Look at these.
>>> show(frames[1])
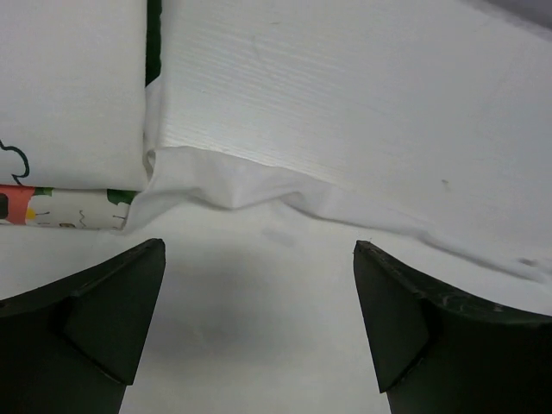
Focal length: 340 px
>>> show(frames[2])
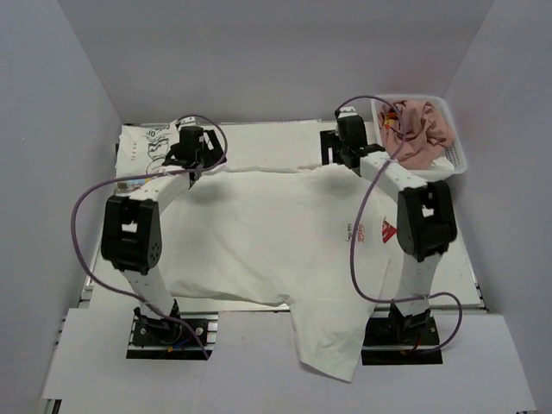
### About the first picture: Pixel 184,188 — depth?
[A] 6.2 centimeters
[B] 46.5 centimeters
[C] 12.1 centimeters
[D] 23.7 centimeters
[D] 23.7 centimeters

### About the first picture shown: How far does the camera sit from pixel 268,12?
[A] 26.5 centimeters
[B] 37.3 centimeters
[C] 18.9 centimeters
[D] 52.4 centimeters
[A] 26.5 centimeters

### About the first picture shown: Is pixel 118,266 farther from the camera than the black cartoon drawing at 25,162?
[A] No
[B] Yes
[A] No

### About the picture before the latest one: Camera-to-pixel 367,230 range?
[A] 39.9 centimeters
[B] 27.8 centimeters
[B] 27.8 centimeters

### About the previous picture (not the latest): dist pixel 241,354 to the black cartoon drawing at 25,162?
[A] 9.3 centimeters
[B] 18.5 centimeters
[B] 18.5 centimeters

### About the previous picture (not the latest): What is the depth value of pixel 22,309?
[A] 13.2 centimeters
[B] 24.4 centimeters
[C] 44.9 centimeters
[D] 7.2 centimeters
[D] 7.2 centimeters

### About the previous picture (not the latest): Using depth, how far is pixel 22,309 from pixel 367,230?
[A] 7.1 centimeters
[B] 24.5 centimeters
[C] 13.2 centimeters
[B] 24.5 centimeters

